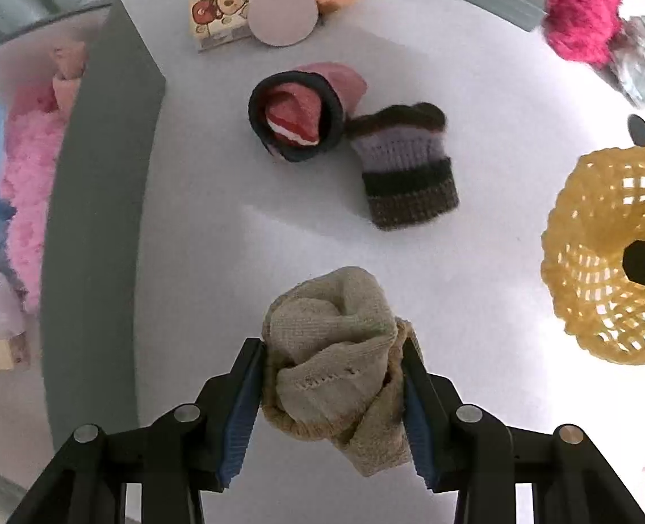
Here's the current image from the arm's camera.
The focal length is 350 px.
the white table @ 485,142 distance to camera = 23.9 cm
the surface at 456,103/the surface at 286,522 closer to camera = The surface at 286,522
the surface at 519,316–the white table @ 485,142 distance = 13.5 cm
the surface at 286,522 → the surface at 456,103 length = 34.5 cm
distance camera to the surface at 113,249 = 18.3 cm
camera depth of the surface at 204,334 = 21.8 cm
